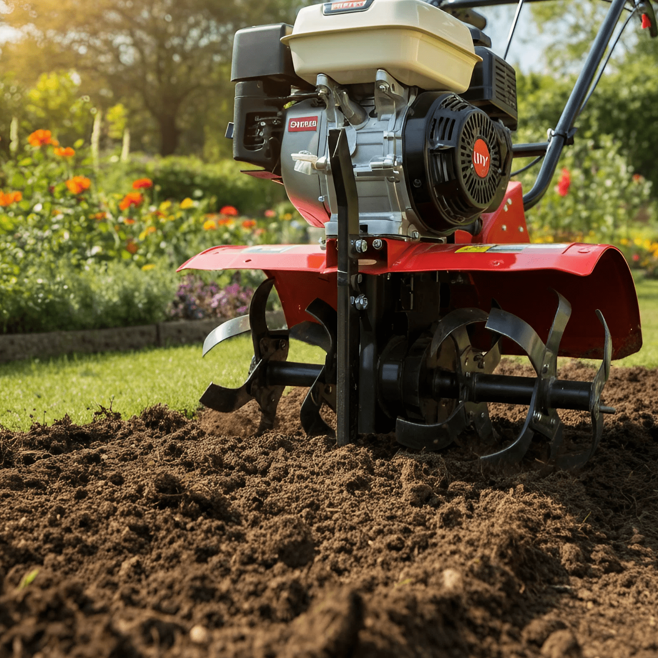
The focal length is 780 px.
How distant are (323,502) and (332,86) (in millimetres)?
1234

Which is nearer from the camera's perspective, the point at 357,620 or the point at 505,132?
the point at 357,620

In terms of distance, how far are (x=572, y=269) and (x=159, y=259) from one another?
14.3 feet

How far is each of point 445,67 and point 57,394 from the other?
7.42ft

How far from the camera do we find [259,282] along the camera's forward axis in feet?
21.1

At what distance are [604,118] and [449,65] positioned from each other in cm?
1660

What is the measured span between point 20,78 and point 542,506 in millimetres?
22091

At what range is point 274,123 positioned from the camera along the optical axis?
2595mm

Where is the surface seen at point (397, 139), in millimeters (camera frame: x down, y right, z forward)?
(-578, 209, 2341)

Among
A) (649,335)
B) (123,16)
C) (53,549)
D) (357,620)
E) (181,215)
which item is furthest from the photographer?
(123,16)

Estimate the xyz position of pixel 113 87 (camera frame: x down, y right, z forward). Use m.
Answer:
(-8.06, -7.18, 25.67)

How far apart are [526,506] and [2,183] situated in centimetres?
895

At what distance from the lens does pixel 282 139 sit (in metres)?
2.60

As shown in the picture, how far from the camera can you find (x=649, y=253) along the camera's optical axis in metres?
10.4

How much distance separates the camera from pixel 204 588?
1.56 metres

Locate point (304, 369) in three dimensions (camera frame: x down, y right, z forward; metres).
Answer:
(0.14, -0.09, 2.80)

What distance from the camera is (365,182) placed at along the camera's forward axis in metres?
2.41

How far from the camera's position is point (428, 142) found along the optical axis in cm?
230

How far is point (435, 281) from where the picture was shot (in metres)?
2.66

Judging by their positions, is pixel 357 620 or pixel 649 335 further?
pixel 649 335

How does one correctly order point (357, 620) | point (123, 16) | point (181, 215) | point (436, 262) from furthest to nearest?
point (123, 16) → point (181, 215) → point (436, 262) → point (357, 620)

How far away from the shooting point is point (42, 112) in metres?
10.1
